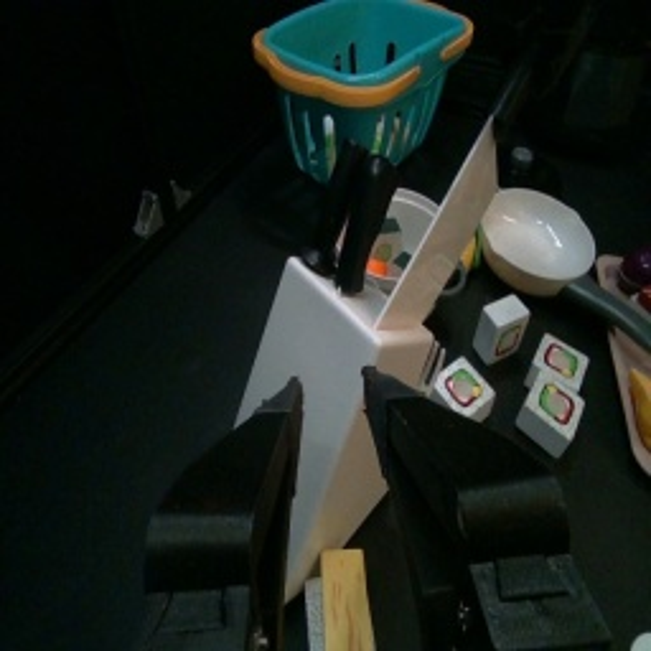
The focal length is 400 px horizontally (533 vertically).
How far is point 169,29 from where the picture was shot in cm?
41.6

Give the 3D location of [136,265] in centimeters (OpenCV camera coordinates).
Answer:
(-20.2, -5.0, 42.1)

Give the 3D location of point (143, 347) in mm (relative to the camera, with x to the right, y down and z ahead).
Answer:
(-170, 13, 369)

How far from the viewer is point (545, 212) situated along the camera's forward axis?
448mm

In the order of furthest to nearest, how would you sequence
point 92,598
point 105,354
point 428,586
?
1. point 105,354
2. point 92,598
3. point 428,586

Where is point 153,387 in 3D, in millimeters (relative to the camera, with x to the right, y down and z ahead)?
(-149, 39, 344)

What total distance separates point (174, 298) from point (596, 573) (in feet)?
1.276

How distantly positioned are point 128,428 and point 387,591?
0.727 feet

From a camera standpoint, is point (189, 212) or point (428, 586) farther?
point (189, 212)

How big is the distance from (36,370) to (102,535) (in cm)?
14.8

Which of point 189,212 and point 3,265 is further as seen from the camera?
point 189,212

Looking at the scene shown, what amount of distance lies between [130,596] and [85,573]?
36mm

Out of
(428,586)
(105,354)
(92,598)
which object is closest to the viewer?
(428,586)

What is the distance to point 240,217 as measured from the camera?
476mm

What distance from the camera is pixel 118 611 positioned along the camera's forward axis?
25.1 centimetres

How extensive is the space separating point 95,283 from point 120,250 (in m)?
0.042

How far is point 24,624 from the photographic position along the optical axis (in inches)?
9.76

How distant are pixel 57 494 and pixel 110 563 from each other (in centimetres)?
6.5

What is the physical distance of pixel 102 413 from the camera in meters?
0.331

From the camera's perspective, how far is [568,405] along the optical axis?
30.8 cm

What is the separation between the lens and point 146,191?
0.435 metres

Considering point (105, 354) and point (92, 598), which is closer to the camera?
point (92, 598)

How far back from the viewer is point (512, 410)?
33.1 cm
